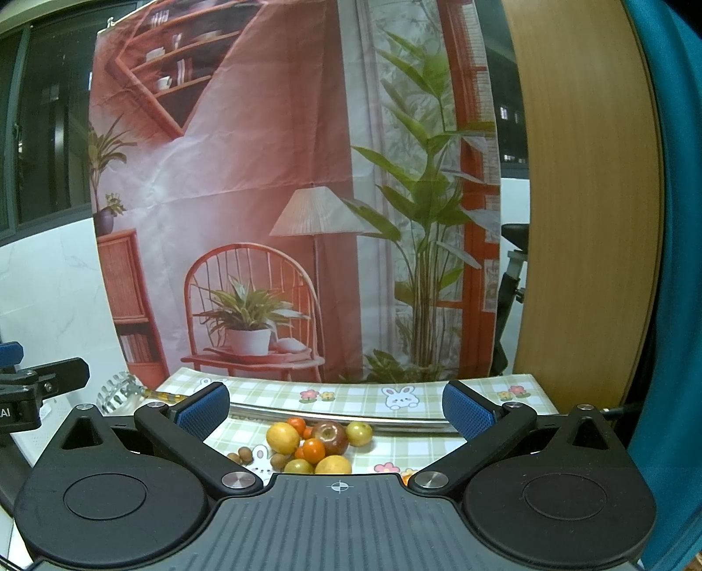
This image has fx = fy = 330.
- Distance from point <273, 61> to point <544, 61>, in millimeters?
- 661 mm
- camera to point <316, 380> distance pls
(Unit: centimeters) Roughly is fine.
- 97 cm
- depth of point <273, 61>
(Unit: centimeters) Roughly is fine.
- 67 cm
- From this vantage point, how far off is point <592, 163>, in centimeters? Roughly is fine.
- 44 cm
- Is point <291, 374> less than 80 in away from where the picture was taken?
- Yes
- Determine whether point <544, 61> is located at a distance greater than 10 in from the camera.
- Yes
